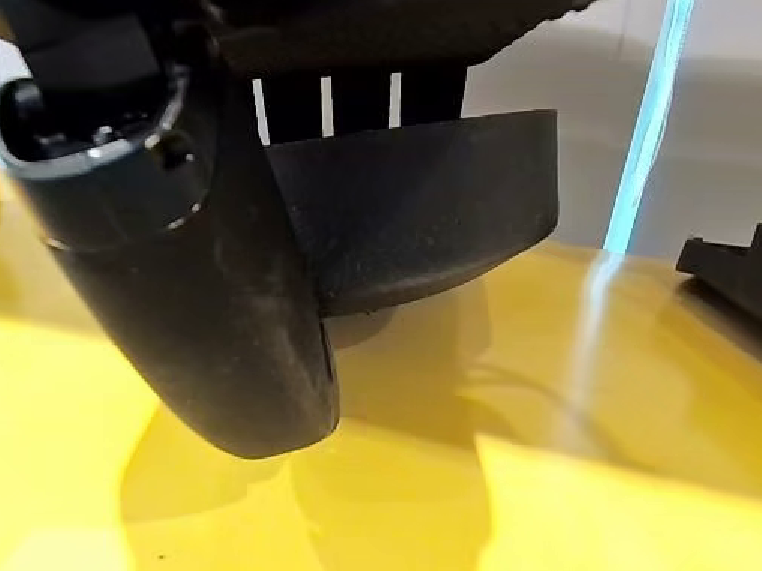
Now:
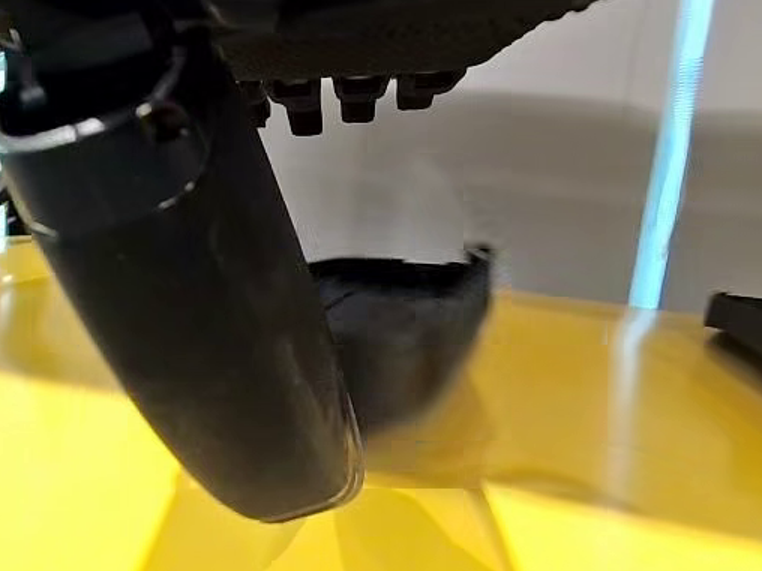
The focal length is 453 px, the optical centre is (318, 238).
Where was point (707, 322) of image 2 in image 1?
[679, 267]
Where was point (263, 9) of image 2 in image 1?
on the gripper
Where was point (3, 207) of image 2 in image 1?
out of view
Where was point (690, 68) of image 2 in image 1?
[685, 3]
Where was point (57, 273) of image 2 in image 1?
on the gripper
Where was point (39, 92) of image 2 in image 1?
on the gripper
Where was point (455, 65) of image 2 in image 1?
on the gripper
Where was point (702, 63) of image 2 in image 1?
out of view
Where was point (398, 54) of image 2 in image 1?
on the gripper
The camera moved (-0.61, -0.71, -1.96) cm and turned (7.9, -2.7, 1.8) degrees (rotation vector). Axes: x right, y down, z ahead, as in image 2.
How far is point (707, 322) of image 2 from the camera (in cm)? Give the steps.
Match in image 1: (679, 267)
Lens distortion: small
Without the rotation = (679, 267) rotated by (-7.9, 2.7, -1.8) degrees = (724, 321)
Parallax in x = 724 - 707 = 17 px
Pixels from centre = 724 - 318 = 406 px
Depth = (focal length · move right - pixels from centre · move ahead) / parallax = (453 · (-0.61) - 406 · (-1.96)) / 17 = (-276.33 - (-795.76)) / 17 = 519.43 / 17 = 30.6 cm
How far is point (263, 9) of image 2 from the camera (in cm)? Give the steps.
Match in image 1: it moves with the camera, so can't triangulate
Depth ≈ 5.9 cm
